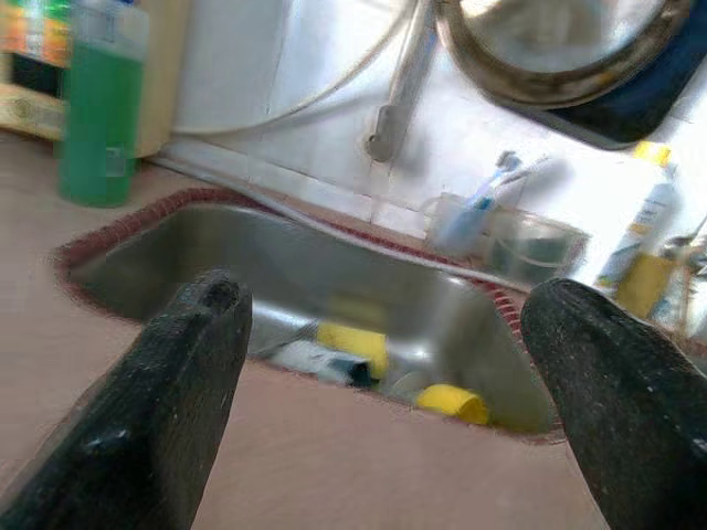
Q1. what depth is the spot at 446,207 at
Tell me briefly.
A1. Relative to the camera, the spot at 446,207 sits at a depth of 599 mm.

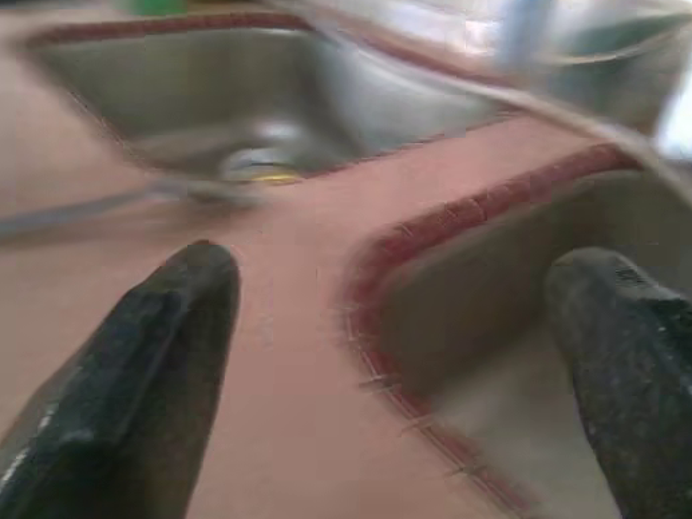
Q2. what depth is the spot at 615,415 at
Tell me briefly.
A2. Relative to the camera, the spot at 615,415 sits at a depth of 76 mm.

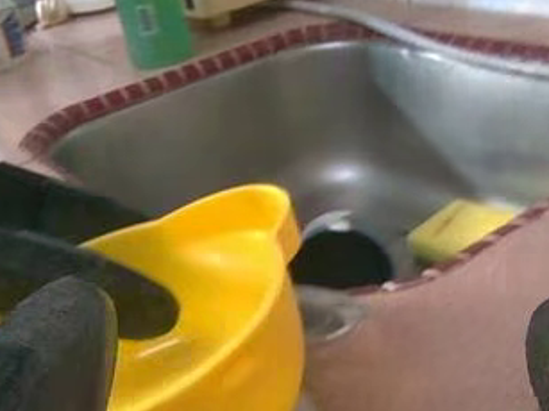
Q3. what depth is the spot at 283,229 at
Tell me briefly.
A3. Relative to the camera, the spot at 283,229 sits at a depth of 216 mm.

